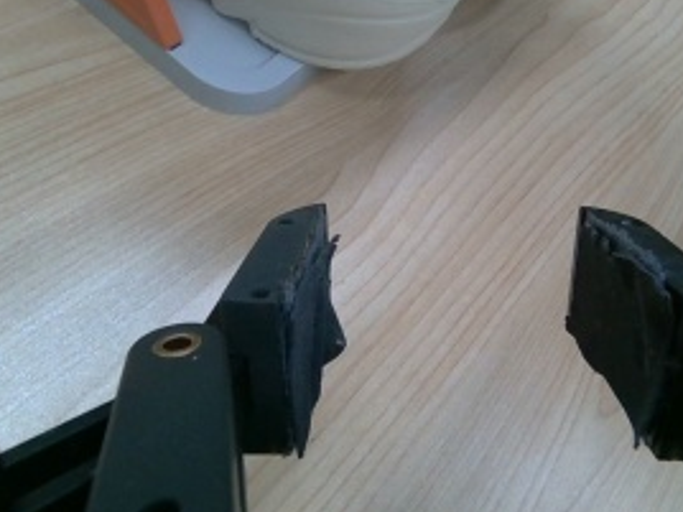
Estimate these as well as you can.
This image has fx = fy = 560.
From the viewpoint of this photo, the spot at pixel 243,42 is 19 centimetres away.
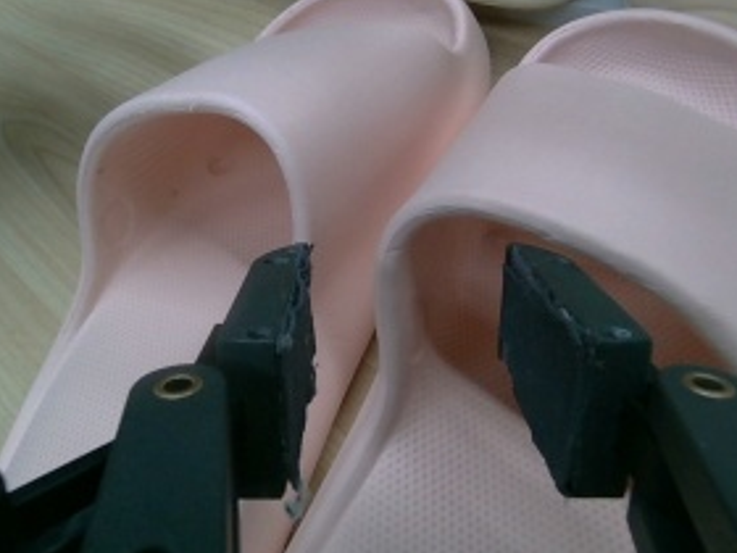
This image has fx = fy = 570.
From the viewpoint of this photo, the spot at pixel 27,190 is 27 centimetres away.
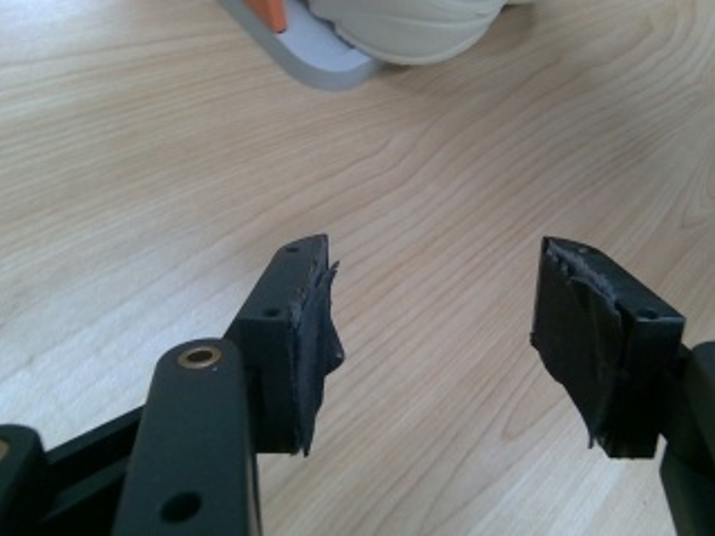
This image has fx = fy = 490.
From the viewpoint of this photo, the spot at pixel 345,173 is 21 centimetres away.
